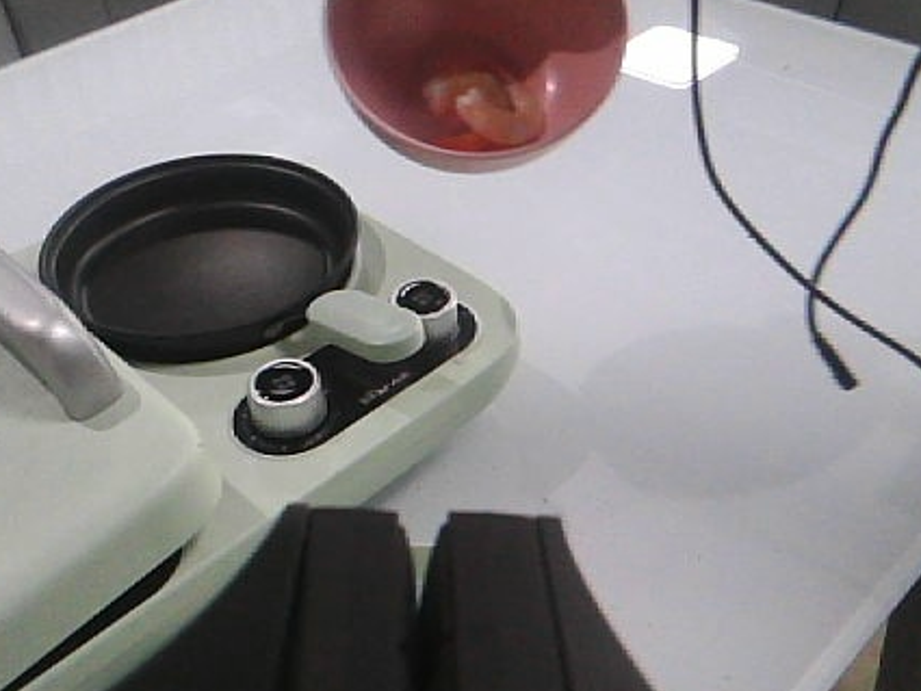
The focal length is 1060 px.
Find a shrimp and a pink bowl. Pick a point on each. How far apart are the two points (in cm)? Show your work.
Shrimp: at (501, 113), depth ≈ 45.9 cm
Pink bowl: at (419, 9), depth ≈ 47.4 cm
Offset across the image ≈ 6.1 cm
Depth offset = 47.4 − 45.9 = 1.5 cm
Straight-line distance = √(offset across the image² + depth offset²) = √(6.1² + 1.5²) = 6.3 cm
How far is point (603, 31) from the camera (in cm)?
45.0
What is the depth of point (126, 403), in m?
0.413
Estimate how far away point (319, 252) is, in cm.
58.4
